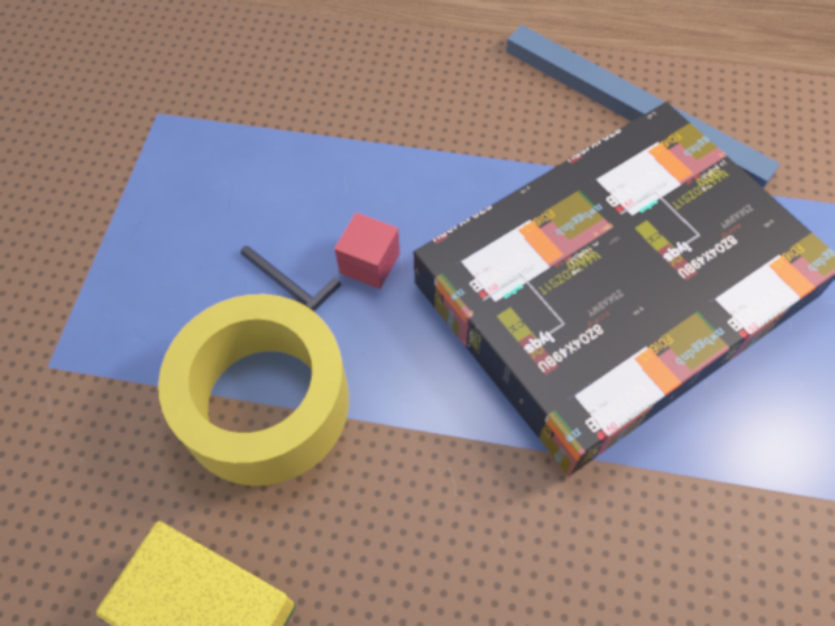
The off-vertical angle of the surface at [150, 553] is 90°.
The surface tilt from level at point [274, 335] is 90°.
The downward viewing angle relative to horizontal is 62°.
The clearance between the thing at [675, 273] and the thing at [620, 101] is 0.006 m.
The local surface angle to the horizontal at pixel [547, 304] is 0°.
